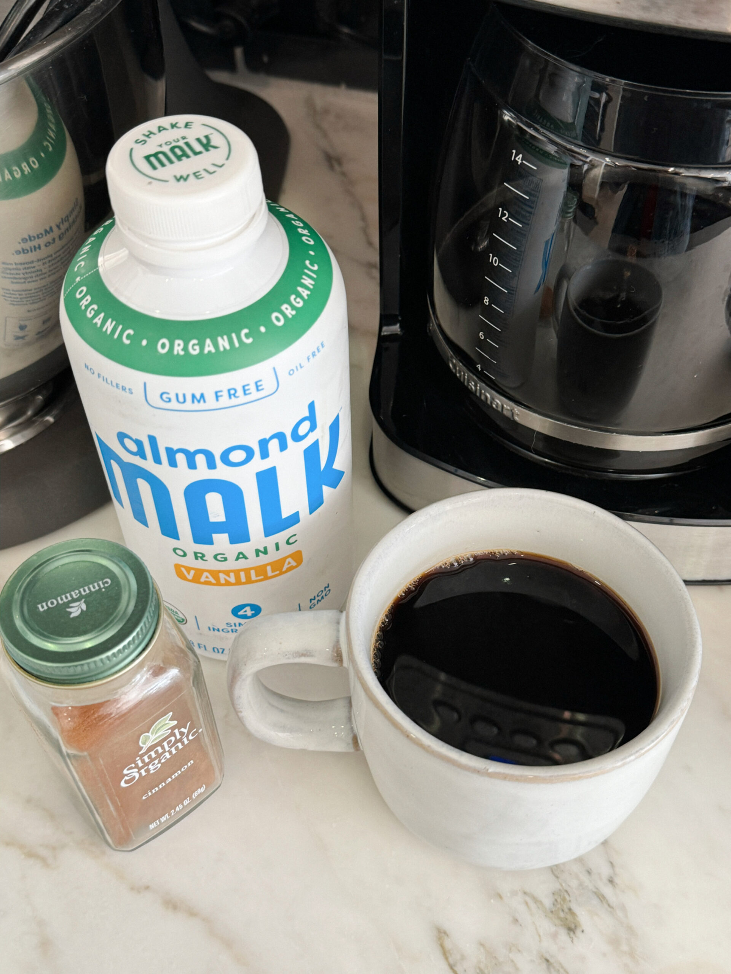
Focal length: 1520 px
The estimated depth of the green organic band at pixel (204, 333) from the camera is 42.1 centimeters.
The estimated depth of the mug rim from the camera is 39.8 centimeters.
The estimated depth of the white ceramic mug at pixel (442, 769) from the camera is 40.9 centimeters.
